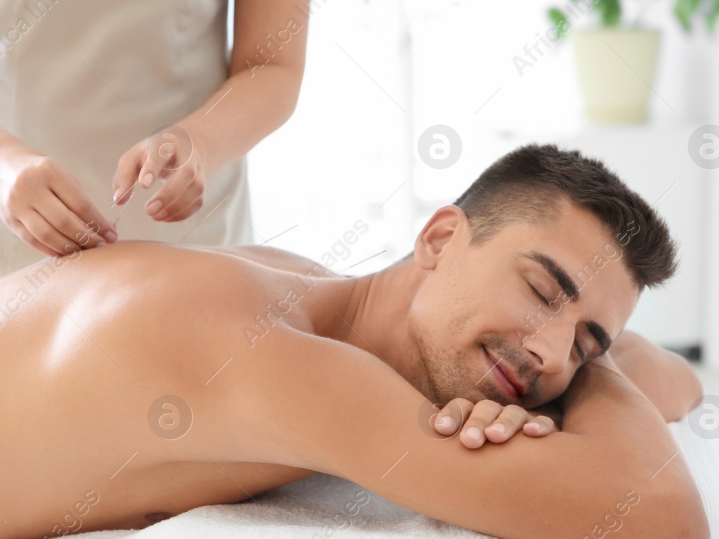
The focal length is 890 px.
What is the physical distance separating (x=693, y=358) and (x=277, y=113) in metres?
2.57

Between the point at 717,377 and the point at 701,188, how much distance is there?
690mm

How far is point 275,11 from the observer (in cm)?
146

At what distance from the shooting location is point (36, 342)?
1060 mm

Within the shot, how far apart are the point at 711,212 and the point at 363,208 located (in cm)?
147

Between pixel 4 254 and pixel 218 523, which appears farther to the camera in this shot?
pixel 4 254

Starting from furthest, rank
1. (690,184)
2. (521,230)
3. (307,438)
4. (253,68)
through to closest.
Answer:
(690,184), (253,68), (521,230), (307,438)

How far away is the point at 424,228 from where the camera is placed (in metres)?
1.26

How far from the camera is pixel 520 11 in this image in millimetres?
4046

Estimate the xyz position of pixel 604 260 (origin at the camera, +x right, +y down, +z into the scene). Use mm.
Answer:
(314, -11, 1164)

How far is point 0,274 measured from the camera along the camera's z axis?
4.98 ft

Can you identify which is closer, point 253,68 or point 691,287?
point 253,68

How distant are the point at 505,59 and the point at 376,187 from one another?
0.80 m

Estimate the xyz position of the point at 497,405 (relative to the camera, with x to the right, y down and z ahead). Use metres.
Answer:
(0.16, 0.16, 1.04)

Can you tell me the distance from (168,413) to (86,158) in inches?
25.5

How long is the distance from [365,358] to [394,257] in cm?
315

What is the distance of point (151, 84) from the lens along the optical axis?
1.48m

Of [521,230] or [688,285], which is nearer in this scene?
[521,230]

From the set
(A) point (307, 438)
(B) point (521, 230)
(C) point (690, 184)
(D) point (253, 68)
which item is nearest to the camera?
(A) point (307, 438)

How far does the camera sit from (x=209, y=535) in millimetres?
970

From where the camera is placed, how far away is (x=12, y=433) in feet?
3.36

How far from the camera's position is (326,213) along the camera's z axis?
3952 mm

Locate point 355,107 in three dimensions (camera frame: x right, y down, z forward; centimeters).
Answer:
(-2, -71, 388)
